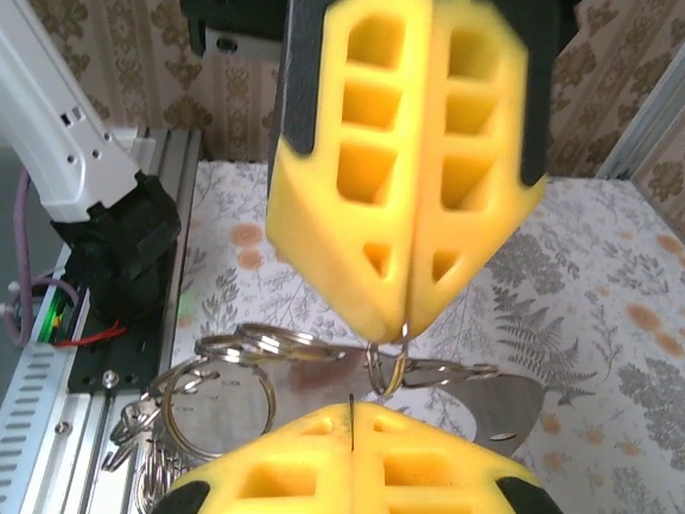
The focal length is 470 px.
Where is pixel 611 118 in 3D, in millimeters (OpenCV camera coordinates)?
(454, -234, 768)

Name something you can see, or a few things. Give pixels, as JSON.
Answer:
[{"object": "keyring", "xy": [262, 344]}, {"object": "flat silver plate", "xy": [520, 399]}]

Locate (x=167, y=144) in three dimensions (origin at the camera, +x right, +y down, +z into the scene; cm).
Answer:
(-24.7, -16.0, 65.3)

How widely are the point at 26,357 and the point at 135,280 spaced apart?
133 mm

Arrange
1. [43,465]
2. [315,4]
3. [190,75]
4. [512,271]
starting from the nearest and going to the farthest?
[315,4] → [43,465] → [512,271] → [190,75]

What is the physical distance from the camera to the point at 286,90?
78mm

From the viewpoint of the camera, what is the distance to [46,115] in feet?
1.00

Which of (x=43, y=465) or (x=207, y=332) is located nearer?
(x=43, y=465)

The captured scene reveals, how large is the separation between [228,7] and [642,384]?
0.56m

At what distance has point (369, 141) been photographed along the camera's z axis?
80 millimetres

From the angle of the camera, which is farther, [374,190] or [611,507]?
[611,507]

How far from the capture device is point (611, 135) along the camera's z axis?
79.6 cm

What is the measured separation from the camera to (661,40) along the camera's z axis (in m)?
0.67

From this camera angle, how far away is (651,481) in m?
0.42

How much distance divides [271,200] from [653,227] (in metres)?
0.78

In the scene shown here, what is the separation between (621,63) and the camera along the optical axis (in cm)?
69.3

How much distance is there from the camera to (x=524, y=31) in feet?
0.29

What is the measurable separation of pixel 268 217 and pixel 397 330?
3.3 centimetres
